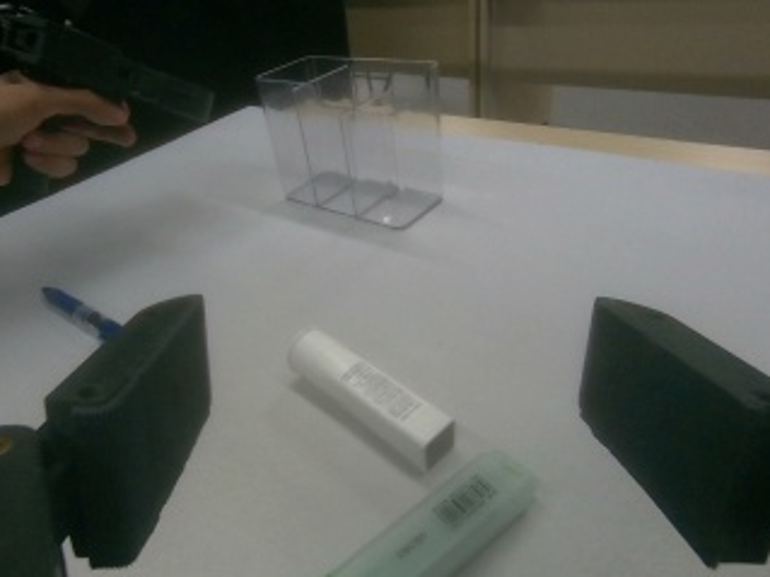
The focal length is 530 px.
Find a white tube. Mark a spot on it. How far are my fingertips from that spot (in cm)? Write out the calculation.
Where the fingertips would meet: at (388, 320), depth ~ 11.2 cm
White tube: at (370, 397), depth ~ 22.7 cm
Ahead = object depth - fingertip depth = 22.7 - 11.2 = 11.5 cm
Right of the fingertips ~ 0.1 cm
Down from the fingertips ~ 4.0 cm
Distance = sqrt(ahead**2 + right**2 + down**2) = sqrt(11.5**2 + 0.1**2 + 4.0**2) = 12.2 cm
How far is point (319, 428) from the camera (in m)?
0.244
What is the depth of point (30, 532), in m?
0.047
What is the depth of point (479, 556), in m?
0.186
